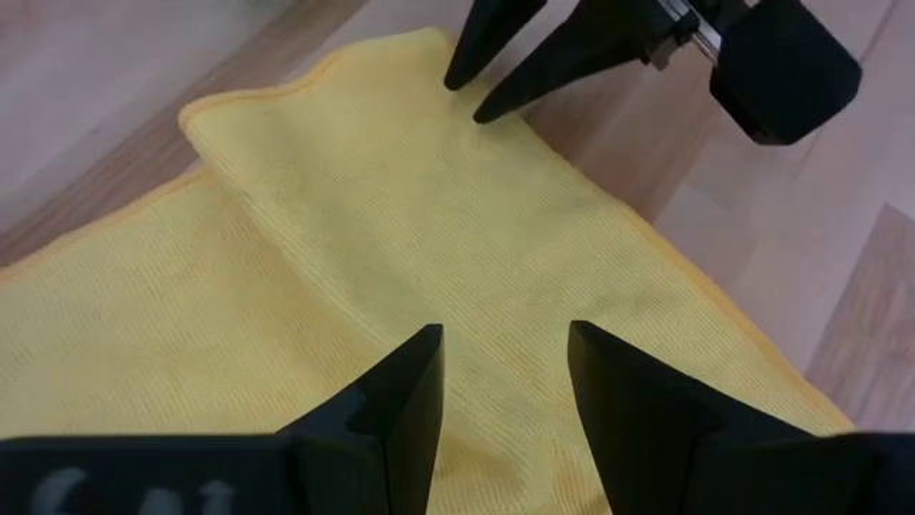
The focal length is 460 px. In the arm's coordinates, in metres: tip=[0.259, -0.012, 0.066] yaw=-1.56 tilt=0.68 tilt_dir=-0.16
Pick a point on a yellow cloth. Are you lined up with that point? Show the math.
Yellow cloth: at (369, 219)
Going straight down, the gripper lands at: (464, 371)
Error right in the picture ~ -0.039 m
Error up in the picture ~ 0.062 m
Picture right, in the arm's axes = (cos(yaw), sin(yaw)) = (cos(-1.56), sin(-1.56)) = (0.011, -1.000)
Picture up, in the arm's axes = (-sin(yaw), cos(yaw)) = (1.000, 0.011)
Move = error right * picture right + error up * picture up = -0.039 * (0.011, -1.000) + 0.062 * (1.000, 0.011) = (0.062, 0.040) m
Target = tip + move = (0.259, -0.012) + (0.062, 0.040) = (0.321, 0.028) m
Distance to move = sqrt(0.062**2 + 0.040**2) = 0.074 m
Lined up (within 0.02 m)? 0.074 >= 0.02, so no
